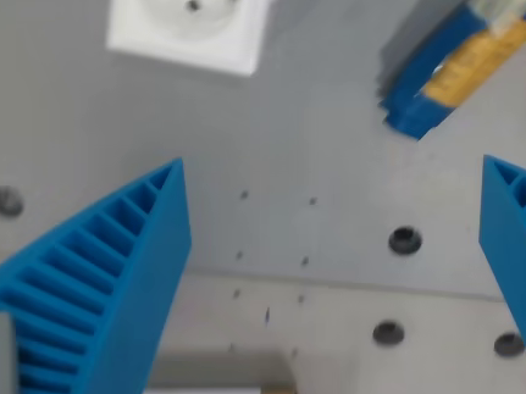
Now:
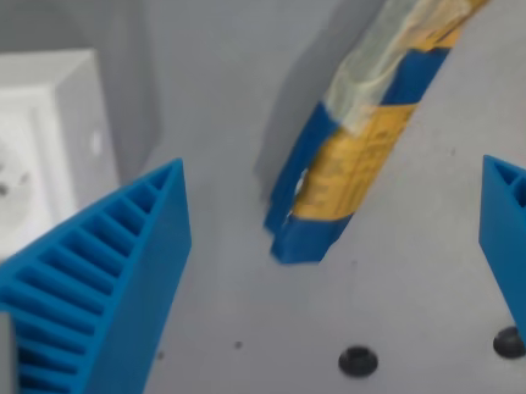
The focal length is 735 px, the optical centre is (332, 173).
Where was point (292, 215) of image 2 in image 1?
[423, 90]
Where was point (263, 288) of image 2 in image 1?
[350, 157]
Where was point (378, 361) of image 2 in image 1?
[421, 245]
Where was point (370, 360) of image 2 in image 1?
[412, 242]
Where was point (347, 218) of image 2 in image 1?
[451, 110]
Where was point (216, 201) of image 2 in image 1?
[340, 72]
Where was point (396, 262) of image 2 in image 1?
[465, 163]
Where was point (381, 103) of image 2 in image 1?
[523, 17]
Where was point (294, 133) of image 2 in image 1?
[424, 30]
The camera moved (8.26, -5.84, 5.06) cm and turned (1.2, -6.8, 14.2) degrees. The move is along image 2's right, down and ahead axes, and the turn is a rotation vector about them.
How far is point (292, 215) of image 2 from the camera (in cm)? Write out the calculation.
In image 1: (423, 90)
Lens distortion: small
Corrected for the turn = (423, 90) rotated by (-1.2, 6.8, -14.2) degrees = (490, 73)
Parallax in x = 490 - 292 = 198 px
Pixels from centre = 490 - 332 = 158 px
Depth = (focal length * move right - pixels from centre * move ahead) / parallax = (735 * 8.26 - 158 * 5.06) / 198 = (6071.1 - 799.48) / 198 = 5271.62 / 198 = 26.6 cm
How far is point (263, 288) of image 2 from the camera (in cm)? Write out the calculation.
In image 1: (350, 157)
Lens distortion: small
Corrected for the turn = (350, 157) rotated by (-1.2, 6.8, -14.2) degrees = (434, 157)
Parallax in x = 434 - 263 = 171 px
Pixels from centre = 434 - 332 = 102 px
Depth = (focal length * move right - pixels from centre * move ahead) / parallax = (735 * 8.26 - 102 * 5.06) / 171 = (6071.1 - 516.12) / 171 = 5554.98 / 171 = 32.5 cm
